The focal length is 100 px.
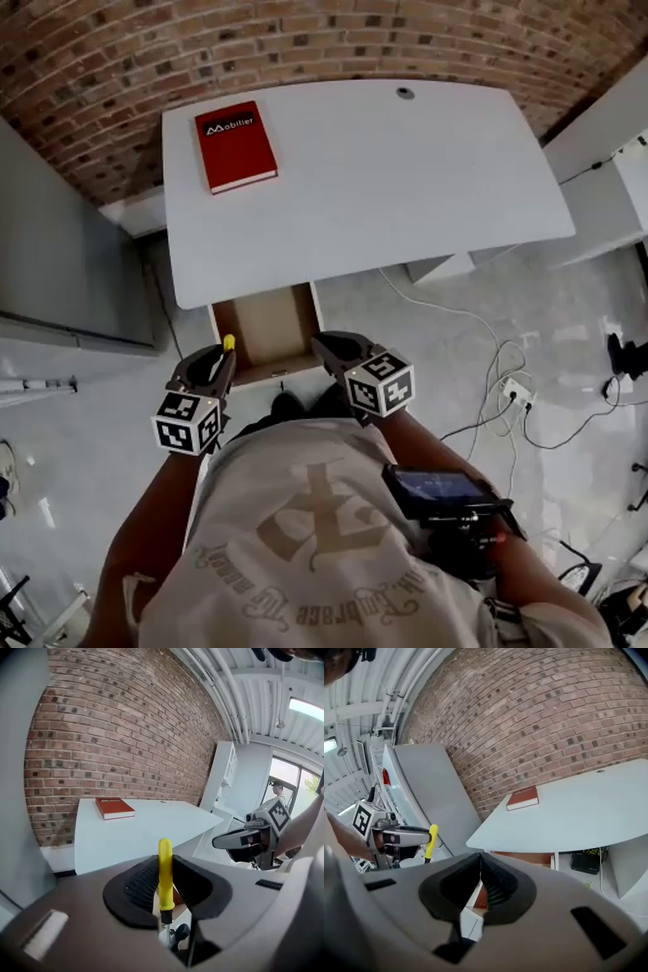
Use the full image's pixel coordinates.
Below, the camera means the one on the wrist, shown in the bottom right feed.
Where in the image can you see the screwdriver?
(433, 835)

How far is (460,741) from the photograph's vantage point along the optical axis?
807 mm

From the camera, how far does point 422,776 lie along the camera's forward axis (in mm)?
635

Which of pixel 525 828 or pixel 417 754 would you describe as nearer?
pixel 525 828

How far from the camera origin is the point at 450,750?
0.909m

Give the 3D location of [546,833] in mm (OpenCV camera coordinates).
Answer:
(184, 70, 261)

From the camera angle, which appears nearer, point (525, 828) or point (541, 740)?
point (525, 828)

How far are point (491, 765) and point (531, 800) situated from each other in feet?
1.712

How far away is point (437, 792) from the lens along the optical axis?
72.3cm

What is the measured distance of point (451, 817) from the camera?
788 millimetres

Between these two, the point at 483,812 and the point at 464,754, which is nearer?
the point at 464,754

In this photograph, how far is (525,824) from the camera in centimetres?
35.8

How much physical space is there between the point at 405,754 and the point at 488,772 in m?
0.707

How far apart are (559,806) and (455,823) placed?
74.0 cm

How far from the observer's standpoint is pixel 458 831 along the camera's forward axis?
81.4 centimetres

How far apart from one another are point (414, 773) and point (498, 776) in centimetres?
68.2

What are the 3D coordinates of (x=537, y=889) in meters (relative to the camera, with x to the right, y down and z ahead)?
(0.030, 0.045, 0.043)

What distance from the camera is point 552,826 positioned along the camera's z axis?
10.82 inches
